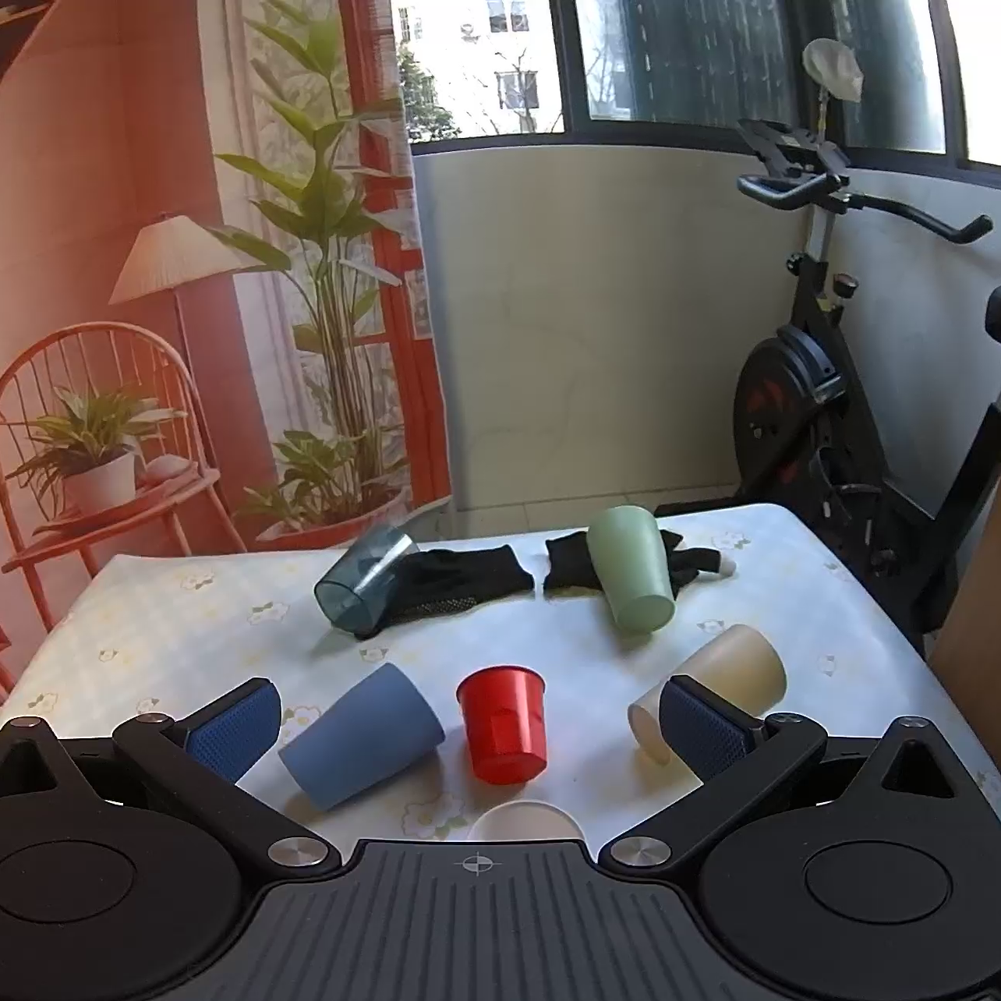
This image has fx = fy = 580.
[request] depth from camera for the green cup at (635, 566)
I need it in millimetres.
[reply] 484 millimetres from the camera.
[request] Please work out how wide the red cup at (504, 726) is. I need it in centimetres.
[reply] About 5.4 centimetres across.
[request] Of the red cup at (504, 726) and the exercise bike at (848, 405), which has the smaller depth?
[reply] Pretty sure it's the red cup.
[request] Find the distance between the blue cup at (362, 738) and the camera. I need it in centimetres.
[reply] Depth: 36.1 centimetres.
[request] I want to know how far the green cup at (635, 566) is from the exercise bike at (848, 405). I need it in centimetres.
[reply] It's about 78.3 centimetres.
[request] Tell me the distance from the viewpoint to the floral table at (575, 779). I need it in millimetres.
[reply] That's 378 millimetres.
